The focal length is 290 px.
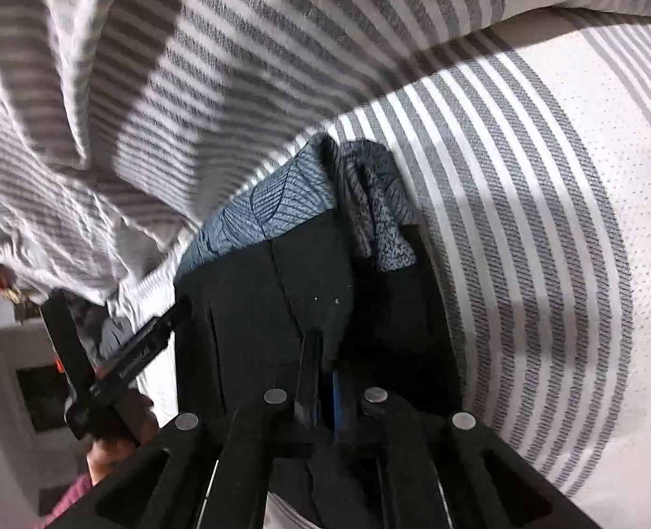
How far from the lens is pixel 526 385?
0.113 m

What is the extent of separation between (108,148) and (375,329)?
9.18 inches

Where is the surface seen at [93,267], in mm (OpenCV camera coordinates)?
(-393, 7, 368)

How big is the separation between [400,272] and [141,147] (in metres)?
0.203

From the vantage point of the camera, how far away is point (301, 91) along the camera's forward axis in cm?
15.3

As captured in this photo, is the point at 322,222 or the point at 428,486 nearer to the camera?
the point at 428,486

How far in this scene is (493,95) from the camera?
12.4cm

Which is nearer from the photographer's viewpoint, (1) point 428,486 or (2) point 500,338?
(1) point 428,486

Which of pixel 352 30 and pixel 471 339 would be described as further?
pixel 471 339

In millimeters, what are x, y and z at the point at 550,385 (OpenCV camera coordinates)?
(115, 62, 103)

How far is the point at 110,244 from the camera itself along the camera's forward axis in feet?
0.988

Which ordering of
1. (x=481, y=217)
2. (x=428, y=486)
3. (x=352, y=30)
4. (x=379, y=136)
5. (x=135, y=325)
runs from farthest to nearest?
1. (x=135, y=325)
2. (x=379, y=136)
3. (x=481, y=217)
4. (x=352, y=30)
5. (x=428, y=486)

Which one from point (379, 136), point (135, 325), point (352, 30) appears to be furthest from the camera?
point (135, 325)

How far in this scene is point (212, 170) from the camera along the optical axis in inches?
8.60

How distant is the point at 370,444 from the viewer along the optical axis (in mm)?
64

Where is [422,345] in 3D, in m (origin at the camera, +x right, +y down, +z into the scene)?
(0.044, 0.037, 0.123)

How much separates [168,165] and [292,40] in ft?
0.479

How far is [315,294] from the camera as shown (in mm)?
140

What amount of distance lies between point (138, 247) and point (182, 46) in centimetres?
30.3

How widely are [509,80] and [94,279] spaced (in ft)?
2.084

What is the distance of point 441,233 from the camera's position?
0.488ft

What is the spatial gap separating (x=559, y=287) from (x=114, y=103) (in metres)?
0.277

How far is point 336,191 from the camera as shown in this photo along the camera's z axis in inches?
5.51
